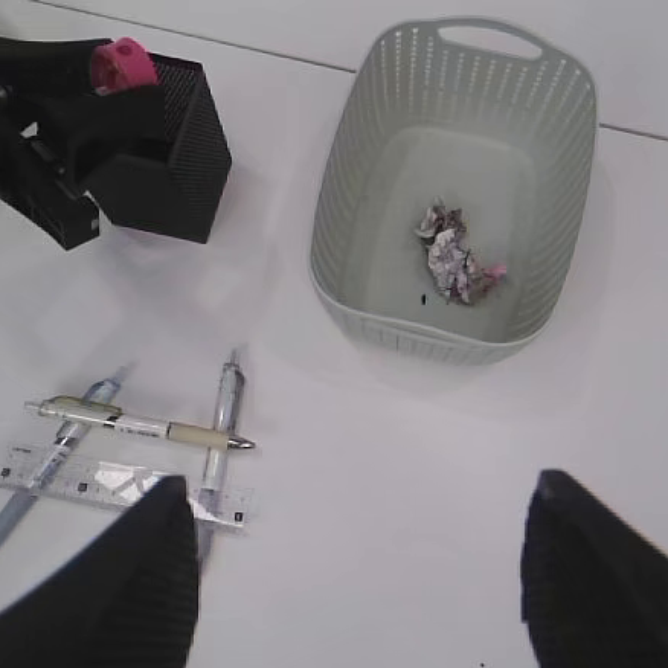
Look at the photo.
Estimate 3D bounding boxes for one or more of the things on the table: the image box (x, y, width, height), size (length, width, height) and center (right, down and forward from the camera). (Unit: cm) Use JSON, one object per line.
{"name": "gray plastic bin", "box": [311, 18, 285, 345], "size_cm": [22.9, 15.9, 9.3], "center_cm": [7.8, -9.2, 49.5]}

